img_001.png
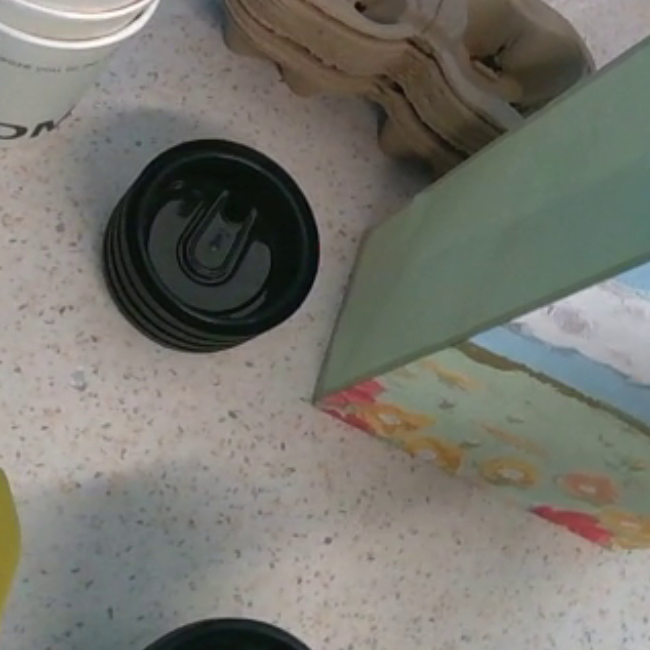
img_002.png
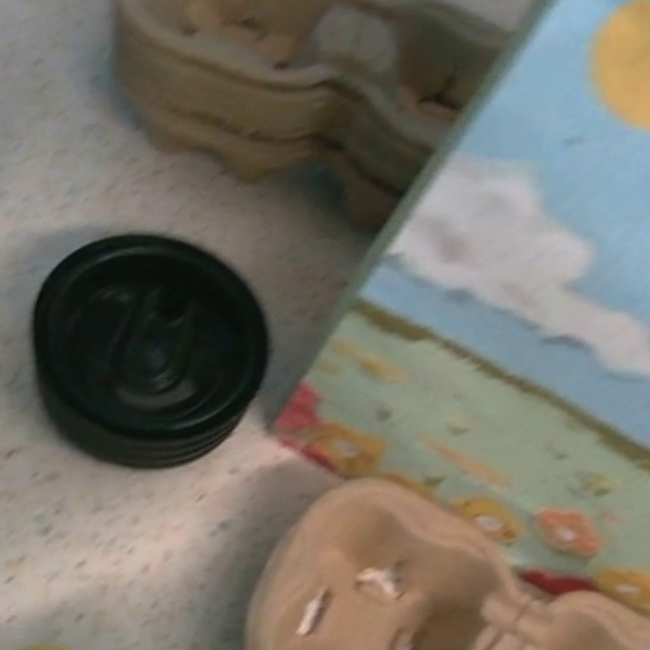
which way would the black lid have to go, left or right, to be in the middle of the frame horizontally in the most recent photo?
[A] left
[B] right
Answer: B
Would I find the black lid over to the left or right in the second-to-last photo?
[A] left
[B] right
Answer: A
